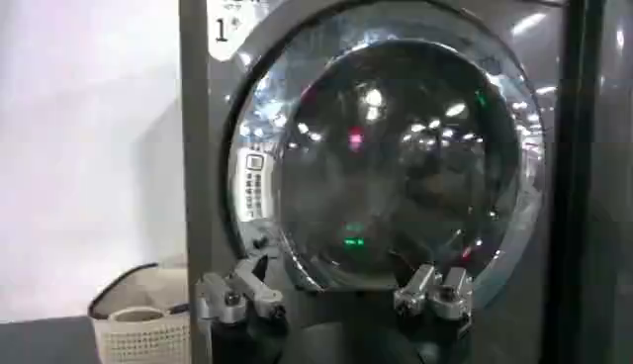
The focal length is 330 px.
**Give me the depth of the surface at [320, 119]. A rough figure will do.**
About 529 millimeters

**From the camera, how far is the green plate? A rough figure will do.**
Not in this picture

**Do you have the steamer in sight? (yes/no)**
No

**Measured from the camera, is the white woven basket farther than the surface at [337, 96]? (yes/no)**
Yes

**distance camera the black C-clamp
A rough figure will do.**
Not visible

